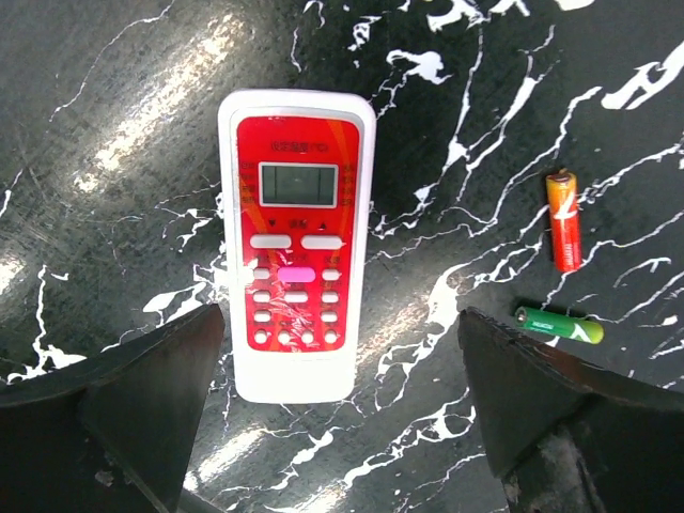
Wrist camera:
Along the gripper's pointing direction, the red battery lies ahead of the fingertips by 1.7 in.
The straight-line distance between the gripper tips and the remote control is 1.1 in.
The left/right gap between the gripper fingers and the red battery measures 3.7 in to the right.
